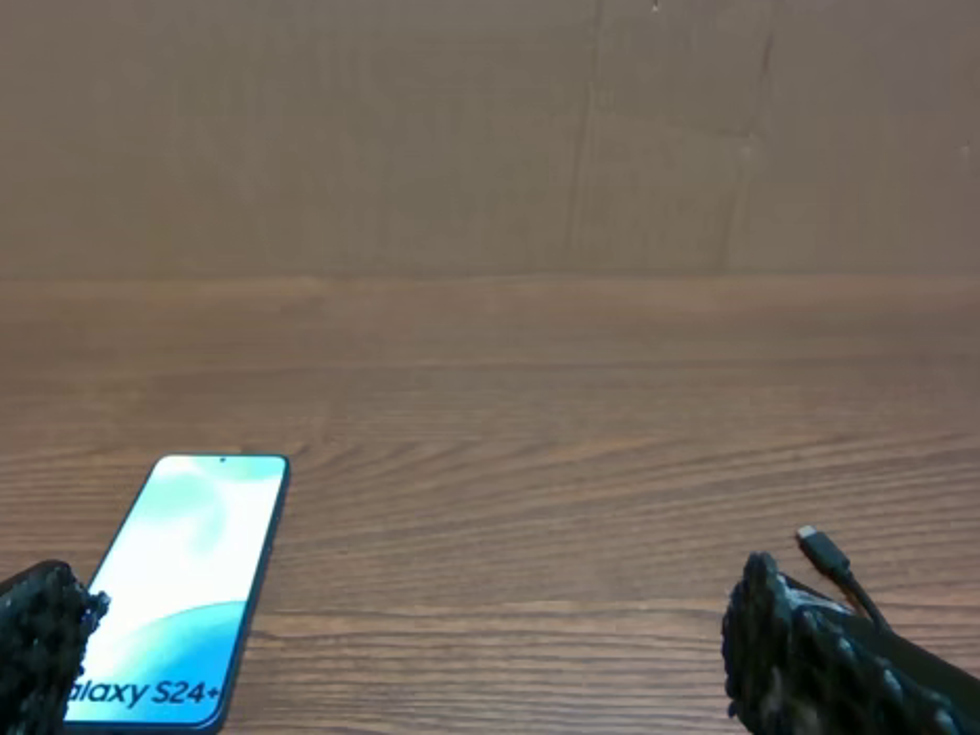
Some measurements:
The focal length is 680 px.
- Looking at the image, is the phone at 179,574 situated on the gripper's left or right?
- Hmm, left.
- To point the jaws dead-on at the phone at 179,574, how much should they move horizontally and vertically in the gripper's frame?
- Move the gripper 11 cm to the left and 15 cm down.
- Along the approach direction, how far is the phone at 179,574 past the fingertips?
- 16 cm more.
